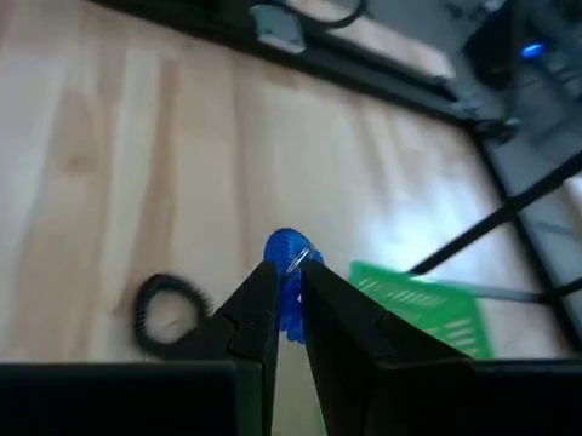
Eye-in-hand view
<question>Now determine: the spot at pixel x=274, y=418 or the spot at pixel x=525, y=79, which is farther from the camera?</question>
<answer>spot at pixel x=525, y=79</answer>
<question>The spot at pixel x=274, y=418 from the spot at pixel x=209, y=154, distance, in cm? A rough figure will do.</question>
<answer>20</answer>
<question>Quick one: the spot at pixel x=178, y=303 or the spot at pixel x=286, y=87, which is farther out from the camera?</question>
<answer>spot at pixel x=286, y=87</answer>
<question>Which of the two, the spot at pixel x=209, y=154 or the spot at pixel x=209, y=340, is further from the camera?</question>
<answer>spot at pixel x=209, y=154</answer>
